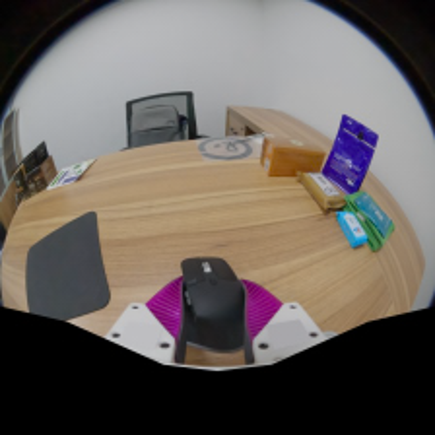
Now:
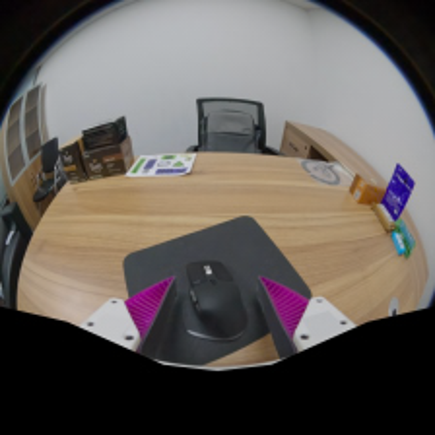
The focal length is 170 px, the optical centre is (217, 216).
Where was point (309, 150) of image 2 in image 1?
[245, 130]
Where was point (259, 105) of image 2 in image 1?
[189, 95]
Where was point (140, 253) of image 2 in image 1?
[33, 247]
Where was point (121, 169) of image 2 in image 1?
[44, 185]
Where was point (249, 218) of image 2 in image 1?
[93, 213]
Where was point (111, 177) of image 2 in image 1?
[40, 192]
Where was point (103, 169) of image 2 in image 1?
[36, 187]
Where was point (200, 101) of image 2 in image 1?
[130, 104]
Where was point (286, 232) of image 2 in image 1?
[116, 224]
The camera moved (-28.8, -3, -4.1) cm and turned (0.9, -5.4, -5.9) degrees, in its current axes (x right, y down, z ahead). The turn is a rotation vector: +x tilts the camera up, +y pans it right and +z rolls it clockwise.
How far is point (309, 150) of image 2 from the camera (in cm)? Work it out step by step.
In image 1: (245, 130)
Lens distortion: too large to triangulate
Depth by eye ≈ 87.9 cm
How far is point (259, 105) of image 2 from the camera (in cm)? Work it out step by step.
In image 1: (189, 95)
Lens distortion: too large to triangulate
Depth by eye ≈ 89.4 cm
